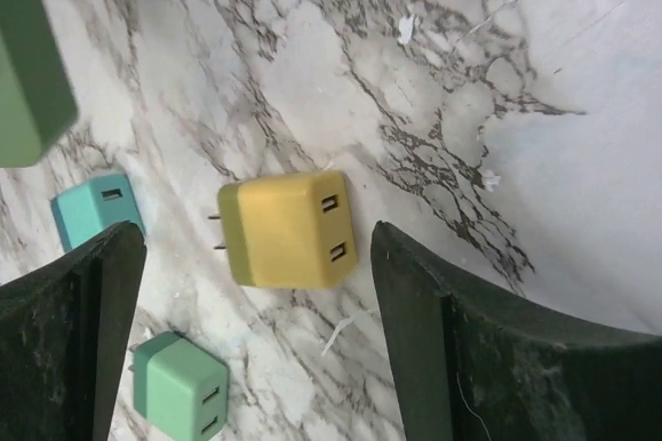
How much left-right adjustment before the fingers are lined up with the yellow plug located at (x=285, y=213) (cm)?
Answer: 1.0 centimetres right to line up with the yellow plug located at (x=285, y=213).
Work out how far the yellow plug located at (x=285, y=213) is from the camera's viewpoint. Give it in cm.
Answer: 17.4 centimetres.
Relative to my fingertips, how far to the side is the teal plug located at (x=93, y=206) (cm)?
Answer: About 8.8 centimetres left, I think.
